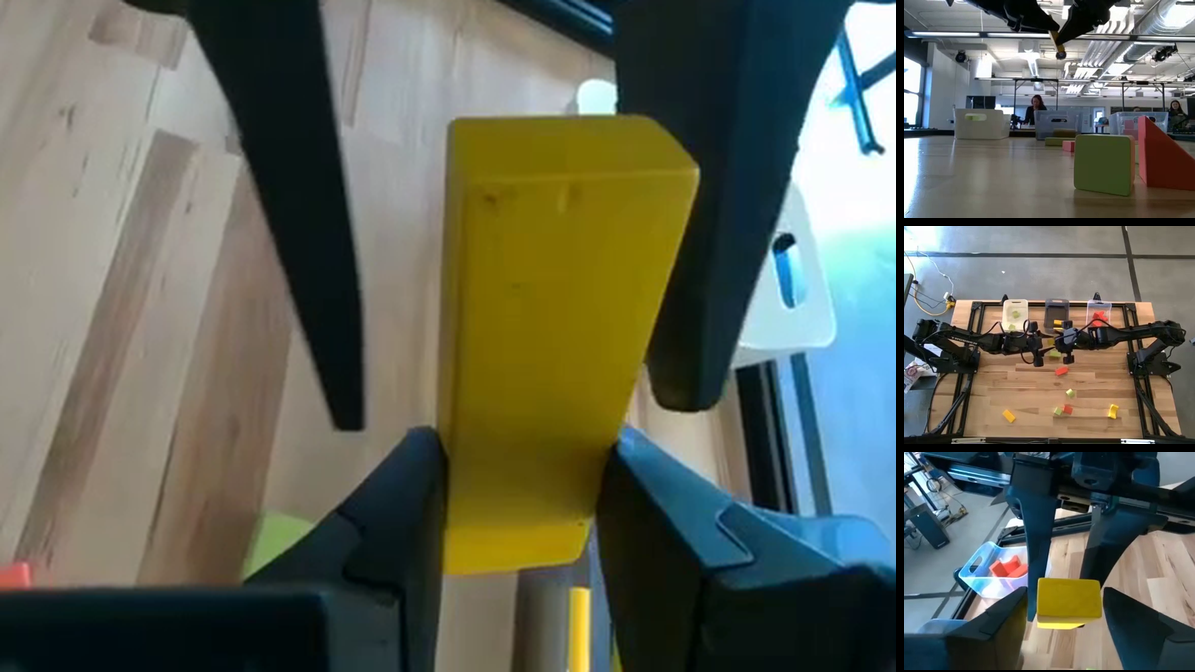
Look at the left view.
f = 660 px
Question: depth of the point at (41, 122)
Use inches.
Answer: roughly 12.3 inches

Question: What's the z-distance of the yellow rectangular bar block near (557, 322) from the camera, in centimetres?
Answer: roughly 8.1 centimetres

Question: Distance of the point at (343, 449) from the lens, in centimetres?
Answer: roughly 32.6 centimetres

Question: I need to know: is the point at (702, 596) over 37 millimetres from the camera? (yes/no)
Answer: yes

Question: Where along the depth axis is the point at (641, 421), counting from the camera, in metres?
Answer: roughly 0.426 metres

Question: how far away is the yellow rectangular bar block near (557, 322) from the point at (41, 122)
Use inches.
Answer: roughly 12.9 inches

